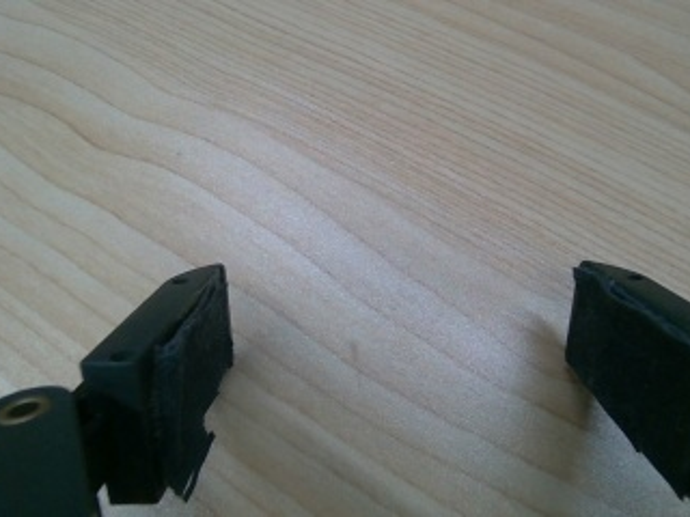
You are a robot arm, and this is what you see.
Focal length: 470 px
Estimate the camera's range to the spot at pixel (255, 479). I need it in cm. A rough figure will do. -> Somewhere near 9 centimetres.
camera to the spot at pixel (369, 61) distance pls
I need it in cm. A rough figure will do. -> It's 15 centimetres away.
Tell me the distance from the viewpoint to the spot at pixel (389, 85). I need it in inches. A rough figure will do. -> Approximately 6 inches.
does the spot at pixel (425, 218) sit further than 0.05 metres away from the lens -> Yes.
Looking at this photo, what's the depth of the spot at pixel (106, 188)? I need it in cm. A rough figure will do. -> Depth: 13 centimetres.
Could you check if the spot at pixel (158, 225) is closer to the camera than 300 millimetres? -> Yes.
